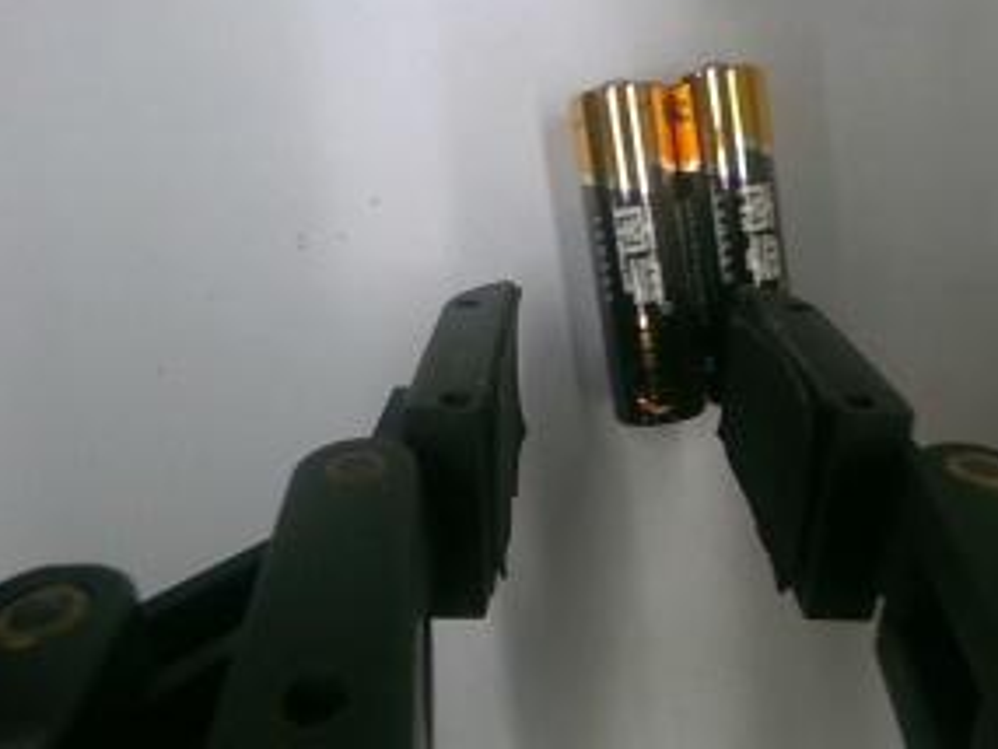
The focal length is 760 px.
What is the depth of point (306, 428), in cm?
12.2
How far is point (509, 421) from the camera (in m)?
0.089
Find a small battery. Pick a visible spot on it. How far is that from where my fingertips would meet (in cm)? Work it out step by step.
Where the fingertips would meet: pixel (622, 373), depth: about 11.2 cm
Small battery: pixel (621, 131), depth: about 10.7 cm
Ahead = object depth - fingertip depth = 10.7 - 11.2 = -0.5 cm
Right of the fingertips: about 0.0 cm
Down from the fingertips: about -3.4 cm
Distance = sqrt(ahead^2 + right^2 + down^2) = sqrt((-0.5)^2 + 0.0^2 + (-3.4)^2) = 3.4 cm
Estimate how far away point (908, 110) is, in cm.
12.1
